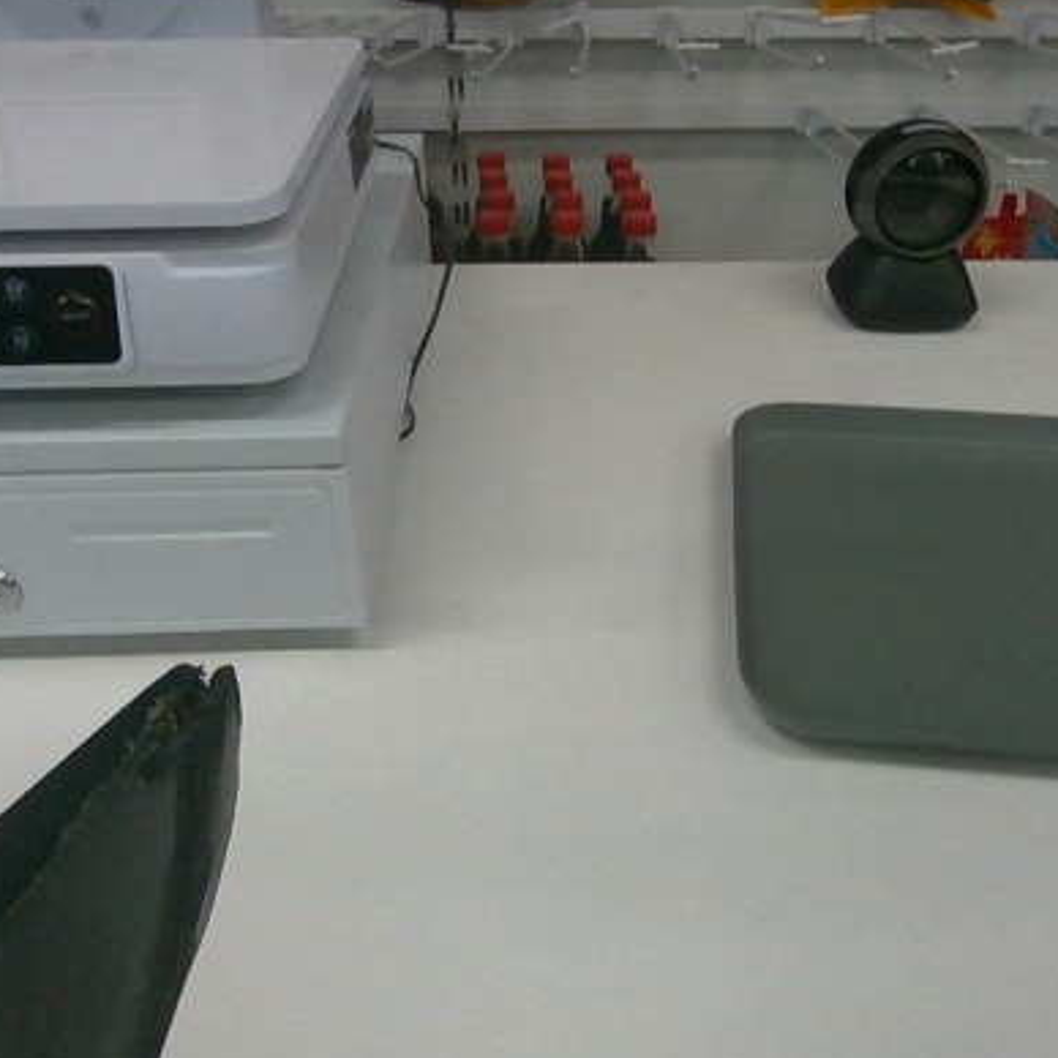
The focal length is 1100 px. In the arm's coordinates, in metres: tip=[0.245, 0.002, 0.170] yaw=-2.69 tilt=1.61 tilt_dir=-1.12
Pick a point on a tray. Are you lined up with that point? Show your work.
Tray: at (958, 576)
Spot straight below the gripper: below the picture
Error right in the picture ≈ 0.171 m
Error up in the picture ≈ 0.339 m
Picture right, in the arm's axes = (cos(yaw), sin(yaw)) = (cos(-2.69), sin(-2.69)) = (-0.900, -0.436)
Picture up, in the arm's axes = (-sin(yaw), cos(yaw)) = (0.436, -0.900)
Move = error right * picture right + error up * picture up = 0.171 * (-0.900, -0.436) + 0.339 * (0.436, -0.900) = (-0.006, -0.380) m
New position = tip + move = (0.245, 0.002) + (-0.006, -0.380) = (0.239, -0.378) m
Length of the move = sqrt((-0.006)^2 + (-0.380)^2) = 0.380 m
Lined up (within 0.02 m)? 0.380 >= 0.02, so no
